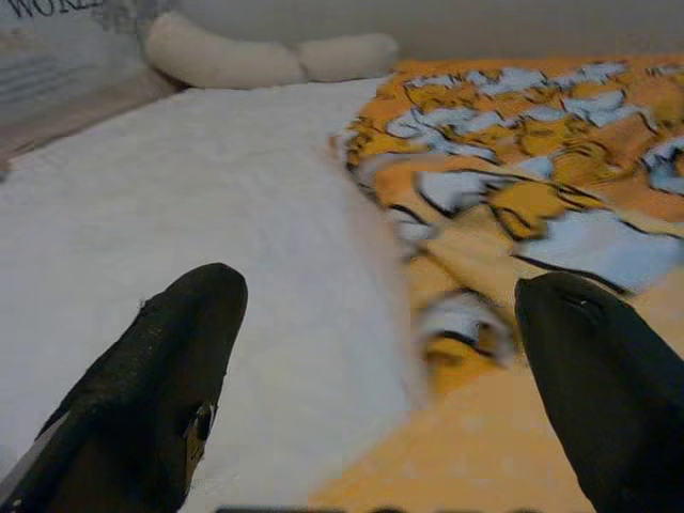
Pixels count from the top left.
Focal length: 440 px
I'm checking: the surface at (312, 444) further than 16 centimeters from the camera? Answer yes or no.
Yes
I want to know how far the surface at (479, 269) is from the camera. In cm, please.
The depth is 31 centimeters.
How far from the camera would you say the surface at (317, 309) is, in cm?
Estimated at 39 centimeters.
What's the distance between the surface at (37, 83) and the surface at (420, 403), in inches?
approx 45 inches
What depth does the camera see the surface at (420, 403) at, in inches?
Around 12 inches.
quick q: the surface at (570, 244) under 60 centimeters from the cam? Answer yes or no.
Yes
